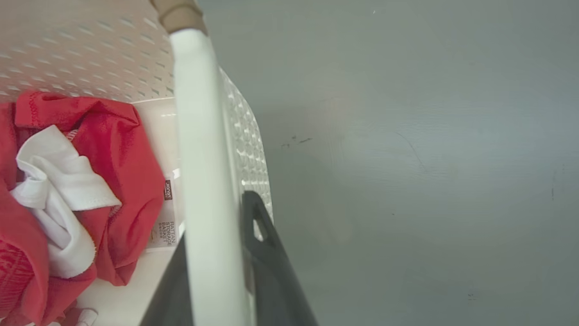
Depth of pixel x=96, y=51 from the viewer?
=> 16.7 cm.
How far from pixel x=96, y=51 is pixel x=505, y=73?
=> 31.4 cm.
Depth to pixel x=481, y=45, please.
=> 29.8 cm.
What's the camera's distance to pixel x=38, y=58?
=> 16.4 cm.
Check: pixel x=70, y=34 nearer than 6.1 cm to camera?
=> Nope.
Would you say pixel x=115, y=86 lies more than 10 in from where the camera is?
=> Nope.
